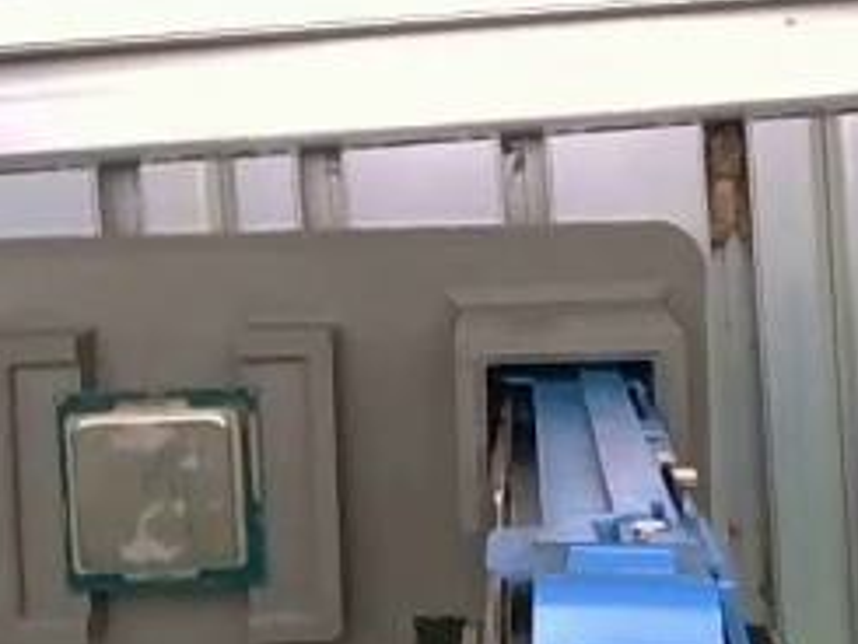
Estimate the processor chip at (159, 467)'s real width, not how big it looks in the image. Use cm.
3.5 centimeters
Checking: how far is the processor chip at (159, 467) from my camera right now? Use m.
0.255 meters
